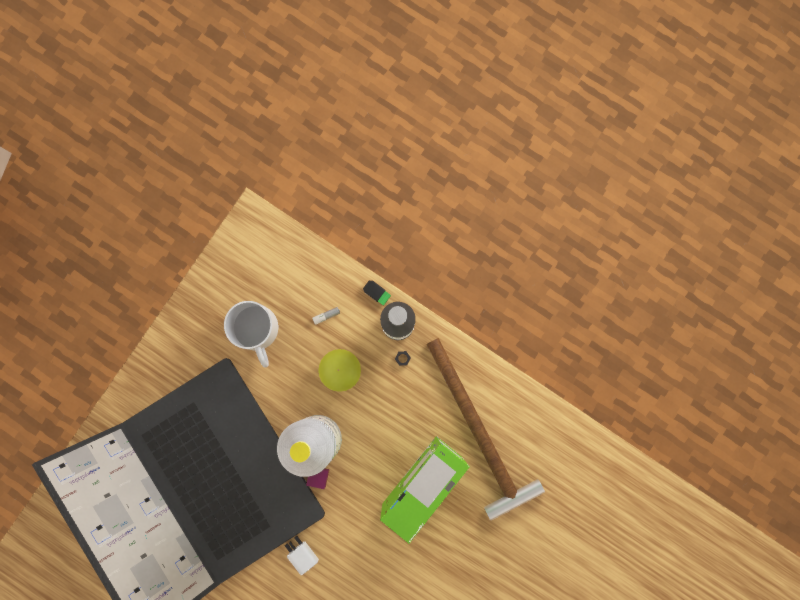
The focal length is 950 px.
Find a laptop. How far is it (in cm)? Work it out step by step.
Location: (180, 491)
Endpoints: (134, 415), (230, 576)
Span in the image = sqrt((230 - 134)^2 + (576 - 415)^2) = 187 px
Actual span: about 33.5 cm
Depth = focal length * actual span / span in the image = 950 * 33.5 / 187 = 170.2 cm
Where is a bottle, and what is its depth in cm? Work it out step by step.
Location: (398, 320)
Endpoints: (380, 321), (415, 321)
Span in the image = 415 - 380 = 35 px
Actual span: about 5.8 cm
Depth = focal length * actual span / span in the image = 950 * 5.8 / 35 = 157.4 cm
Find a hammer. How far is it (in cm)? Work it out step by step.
Location: (483, 440)
Endpoints: (431, 341), (517, 506)
Span in the image = sqrt((517 - 431)^2 + (506 - 341)^2) = 186 px
Actual span: about 33.1 cm
Depth = focal length * actual span / span in the image = 950 * 33.1 / 186 = 169.1 cm
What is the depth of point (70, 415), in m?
2.441
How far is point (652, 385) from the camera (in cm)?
244.8
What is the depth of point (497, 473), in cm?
170.2
